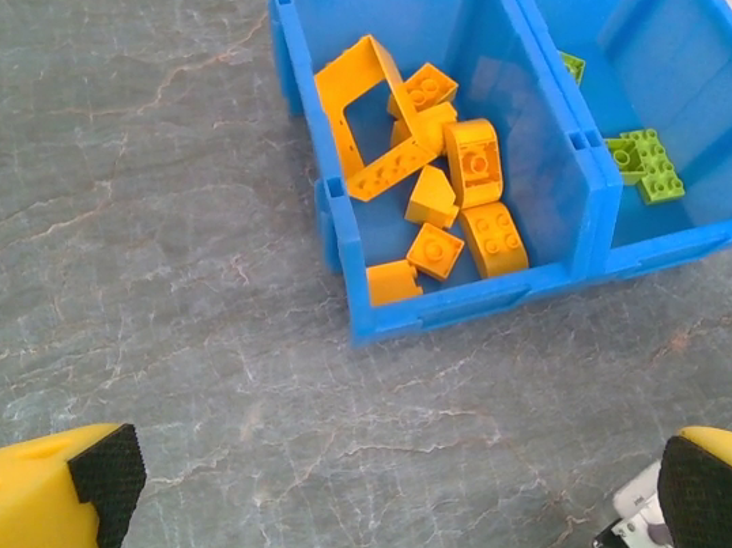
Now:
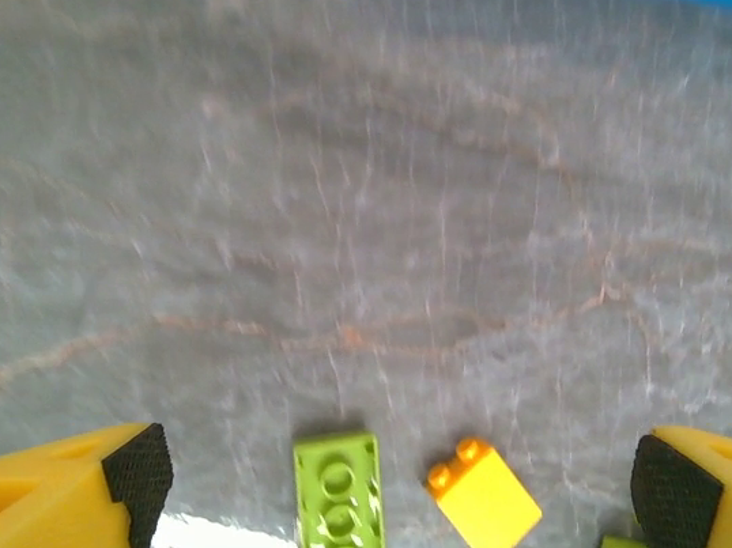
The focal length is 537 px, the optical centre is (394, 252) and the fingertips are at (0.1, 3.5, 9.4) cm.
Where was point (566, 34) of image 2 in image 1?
[475, 343]
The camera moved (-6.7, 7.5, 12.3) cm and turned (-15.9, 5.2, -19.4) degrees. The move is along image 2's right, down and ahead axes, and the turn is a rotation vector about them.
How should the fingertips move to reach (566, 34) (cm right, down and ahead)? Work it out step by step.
Match in image 1: (475, 343)
Lens distortion: small
With the camera's turn undone = (475, 343) rotated by (15.9, -5.2, 19.4) degrees = (416, 209)
Shift in y = 209 - 34 = 175 px
Pixels from centre = 209 - 252 = -43 px
Depth = (focal length * move down - pixels from centre * move ahead) / shift = (537 * 7.5 - (-43) * 12.3) / 175 = (4027.5 - (-528.9)) / 175 = 4556.4 / 175 = 26.0 cm
Right of the camera = (x - centre x) * depth / focal length = (566 - 394) * 26.0 / 537 = 8.3 cm
Down from the camera = (y - centre y) * depth / focal length = (34 - 252) * 26.0 / 537 = -10.6 cm
From the fingertips = (right, down, depth) - fingertips = (8.3, -10.6, 26.0) - (0.1, 3.5, 9.4) = (8.2, -14.1, 16.6) cm
Between the fingers? no
